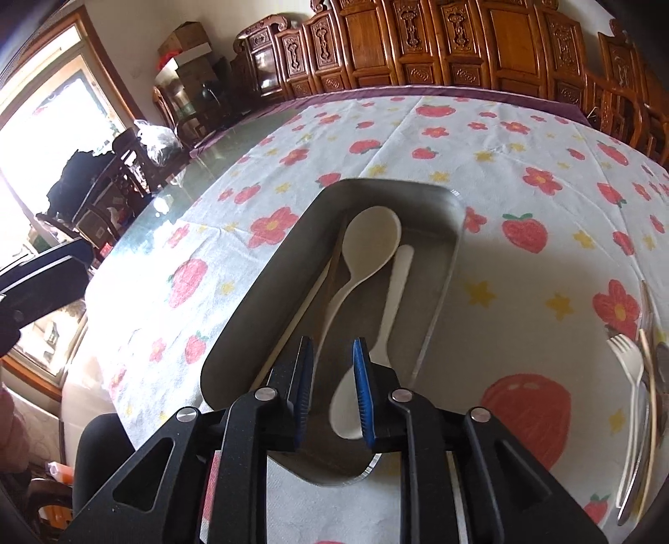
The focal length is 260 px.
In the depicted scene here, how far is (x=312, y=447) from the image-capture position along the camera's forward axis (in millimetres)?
149

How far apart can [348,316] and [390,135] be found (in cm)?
32.0

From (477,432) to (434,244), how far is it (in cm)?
17.7

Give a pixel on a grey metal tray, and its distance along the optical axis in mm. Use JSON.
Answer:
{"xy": [439, 201], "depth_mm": 182}

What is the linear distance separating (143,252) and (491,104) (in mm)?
782

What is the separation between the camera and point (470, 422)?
6.2 cm

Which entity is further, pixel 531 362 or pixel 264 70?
pixel 264 70

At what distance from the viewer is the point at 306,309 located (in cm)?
21.2

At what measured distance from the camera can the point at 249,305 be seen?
171 mm

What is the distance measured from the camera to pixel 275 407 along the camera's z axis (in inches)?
2.93

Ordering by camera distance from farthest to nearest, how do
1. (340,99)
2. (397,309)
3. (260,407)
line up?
(340,99) → (397,309) → (260,407)

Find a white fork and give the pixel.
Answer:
(629,376)

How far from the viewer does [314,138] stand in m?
0.439

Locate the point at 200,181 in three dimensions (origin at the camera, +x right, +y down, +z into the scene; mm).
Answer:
(-318, -240, 523)

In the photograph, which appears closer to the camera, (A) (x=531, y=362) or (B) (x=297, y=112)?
(A) (x=531, y=362)

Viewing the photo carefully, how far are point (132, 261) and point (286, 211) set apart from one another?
0.380m

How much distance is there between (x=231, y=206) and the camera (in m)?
0.375

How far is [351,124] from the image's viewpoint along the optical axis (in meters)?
0.434

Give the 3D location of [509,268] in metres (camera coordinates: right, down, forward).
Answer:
(0.146, -0.012, 0.176)
